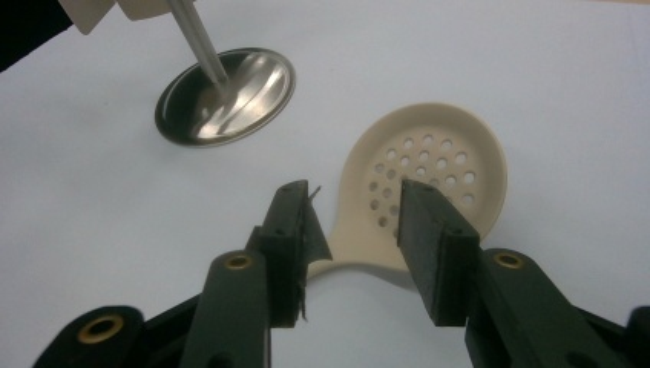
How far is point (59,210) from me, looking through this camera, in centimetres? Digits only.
28.8
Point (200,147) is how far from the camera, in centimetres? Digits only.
29.8
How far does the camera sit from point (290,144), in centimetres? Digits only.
28.0
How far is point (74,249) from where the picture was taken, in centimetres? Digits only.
26.2
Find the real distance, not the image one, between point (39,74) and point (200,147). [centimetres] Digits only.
31.7
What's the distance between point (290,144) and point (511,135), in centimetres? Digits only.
17.0
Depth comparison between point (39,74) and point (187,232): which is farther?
point (39,74)
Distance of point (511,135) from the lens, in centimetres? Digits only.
24.3
